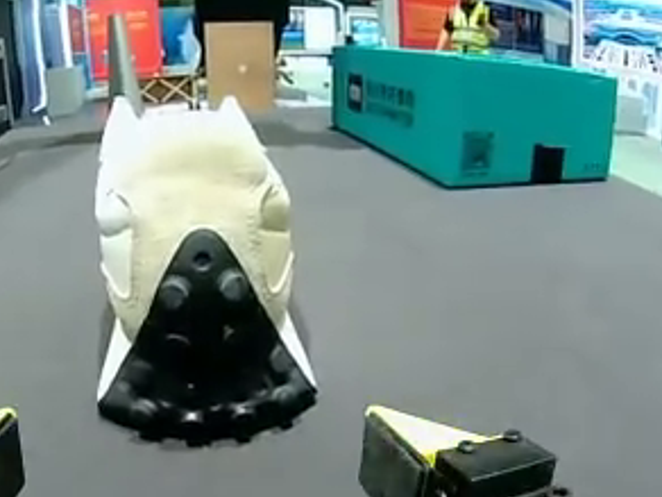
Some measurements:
Is the spot at (406, 19) or is the spot at (440, 318) the farther one from the camera? Answer in a sentence. The spot at (406, 19) is further away.
Would you say the spot at (230, 218) or the spot at (440, 257) is farther from the camera? Answer in a sentence. The spot at (440, 257) is further.
Which is further into the scene, the spot at (241, 325) or the spot at (304, 393)? Answer in a sentence. It would be the spot at (304, 393).
I want to know how far the spot at (320, 484) is from the camera. Tell me briefly. 16.3 cm or so.
Estimate the true distance between the spot at (304, 393) and the spot at (241, 325). Tell me briefly. Somewhere around 5.2 cm.
